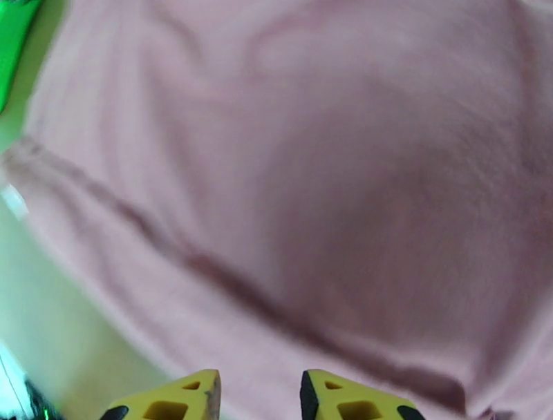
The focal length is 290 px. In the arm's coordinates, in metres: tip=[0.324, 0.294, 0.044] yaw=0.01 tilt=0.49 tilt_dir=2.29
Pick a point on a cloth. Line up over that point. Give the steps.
Cloth: pixel (283, 187)
Where the gripper would land: (298, 333)
Offset right in the image ≈ -0.006 m
Offset up in the image ≈ 0.062 m
Image right, in the arm's axes = (cos(yaw), sin(yaw)) = (cos(0.01), sin(0.01)) = (1.000, 0.010)
Image up, in the arm's axes = (-sin(yaw), cos(yaw)) = (-0.010, 1.000)
Move = offset right * image right + offset up * image up = -0.006 * (1.000, 0.010) + 0.062 * (-0.010, 1.000) = (-0.007, 0.062) m
Target = tip + move = (0.324, 0.294) + (-0.007, 0.062) = (0.317, 0.356) m
Length of the move = sqrt((-0.007)^2 + 0.062^2) = 0.062 m
Already lined up (within 0.02 m)? 0.062 >= 0.02, so no
